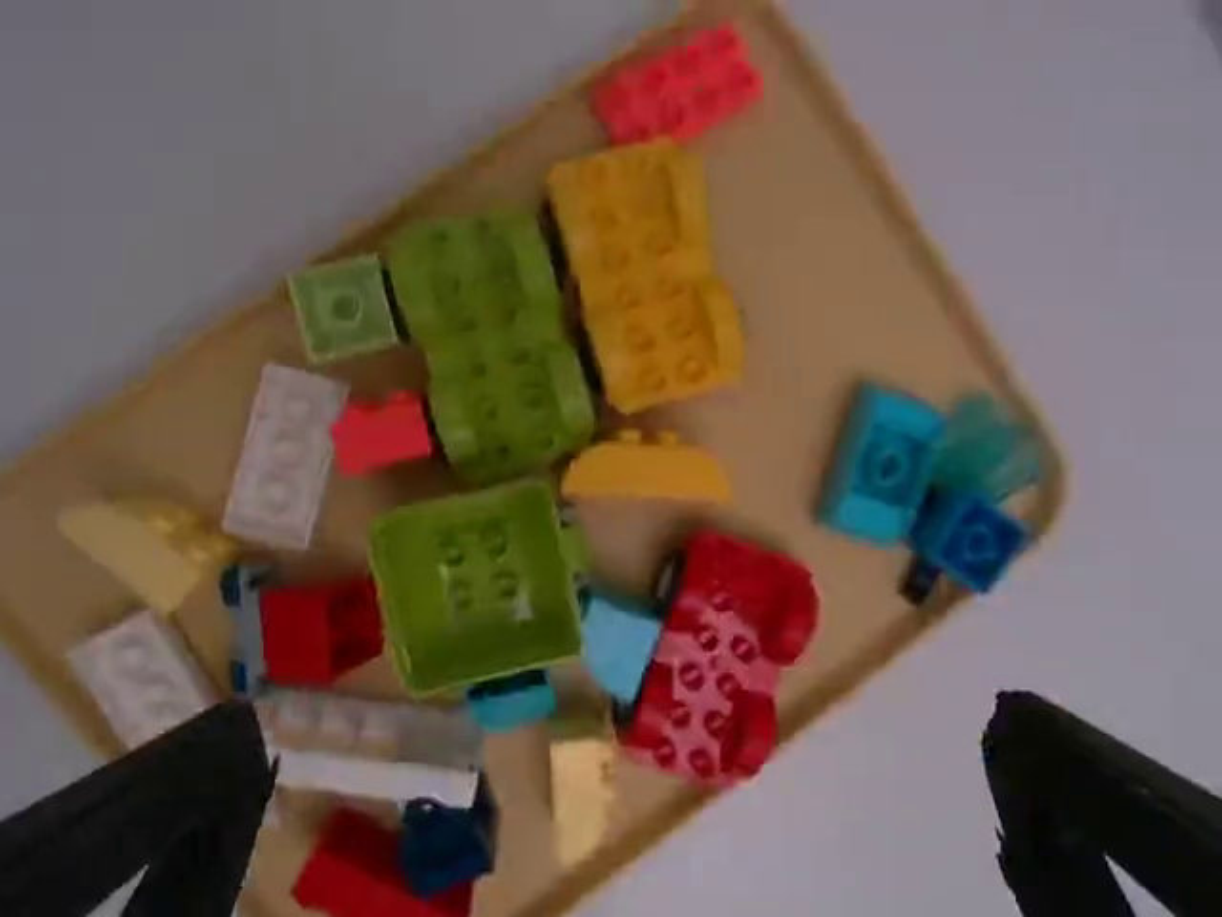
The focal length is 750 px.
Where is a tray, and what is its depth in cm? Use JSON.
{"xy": [841, 251], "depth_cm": 31.2}
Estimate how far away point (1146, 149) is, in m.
0.331
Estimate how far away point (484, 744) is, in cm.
30.3
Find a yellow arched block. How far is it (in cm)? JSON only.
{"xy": [648, 472], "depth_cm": 27.4}
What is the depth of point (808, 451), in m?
0.314
